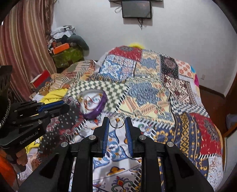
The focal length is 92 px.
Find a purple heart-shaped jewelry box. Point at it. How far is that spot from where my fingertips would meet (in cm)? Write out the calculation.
Where the fingertips would meet: pixel (116, 122), depth ≈ 12.9 cm
Purple heart-shaped jewelry box: pixel (94, 103), depth ≈ 28.0 cm
Forward = object depth - fingertip depth = 28.0 - 12.9 = 15.1 cm
Right of the fingertips ≈ -6.6 cm
Down from the fingertips ≈ -1.7 cm
Straight-line distance = sqrt(forward^2 + right^2 + down^2) = sqrt(15.1^2 + (-6.6)^2 + (-1.7)^2) = 16.6 cm
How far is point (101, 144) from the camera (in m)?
0.075
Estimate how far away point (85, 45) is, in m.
1.362
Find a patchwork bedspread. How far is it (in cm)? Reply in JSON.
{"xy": [148, 91], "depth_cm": 30.6}
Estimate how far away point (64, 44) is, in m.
1.077
